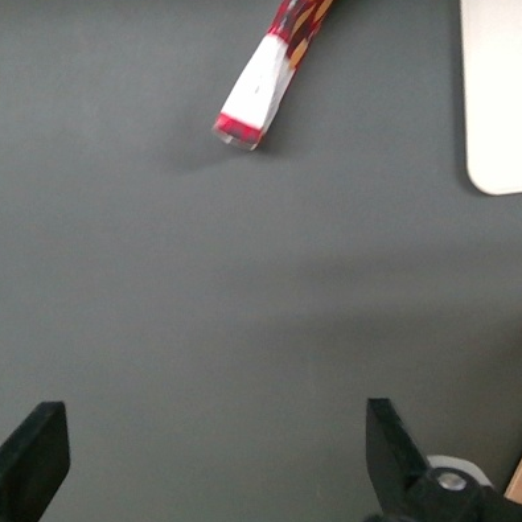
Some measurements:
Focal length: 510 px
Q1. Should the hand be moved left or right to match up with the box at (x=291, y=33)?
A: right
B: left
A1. A

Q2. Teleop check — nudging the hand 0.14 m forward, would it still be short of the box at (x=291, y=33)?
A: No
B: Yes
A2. B

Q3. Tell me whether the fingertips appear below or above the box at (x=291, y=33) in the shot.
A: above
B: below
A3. B

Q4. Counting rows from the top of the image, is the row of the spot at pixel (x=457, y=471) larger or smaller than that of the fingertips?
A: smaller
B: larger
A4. B

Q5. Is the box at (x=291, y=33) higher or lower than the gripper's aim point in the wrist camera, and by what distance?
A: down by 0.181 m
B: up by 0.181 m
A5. B

